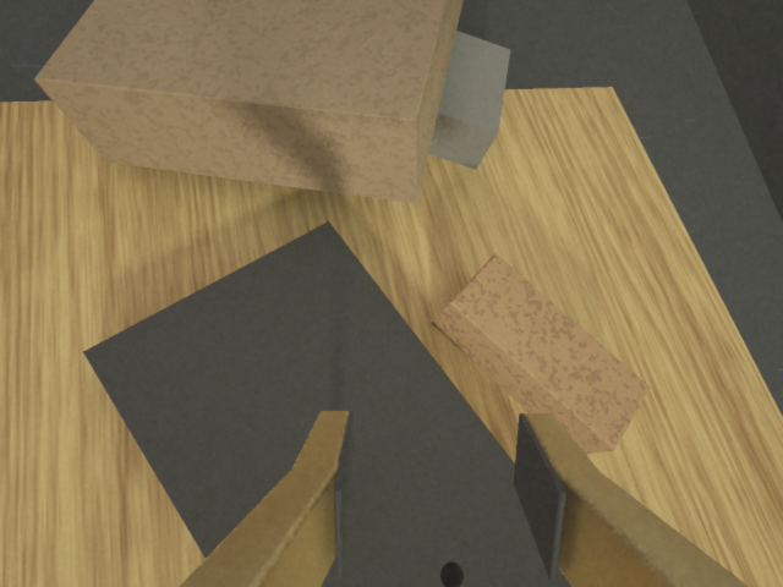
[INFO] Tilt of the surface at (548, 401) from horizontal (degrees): 89°
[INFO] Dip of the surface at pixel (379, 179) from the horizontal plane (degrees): 90°
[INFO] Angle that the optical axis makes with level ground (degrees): 64°
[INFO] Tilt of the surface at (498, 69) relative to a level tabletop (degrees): 0°
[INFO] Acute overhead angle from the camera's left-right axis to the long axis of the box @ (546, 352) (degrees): 41°
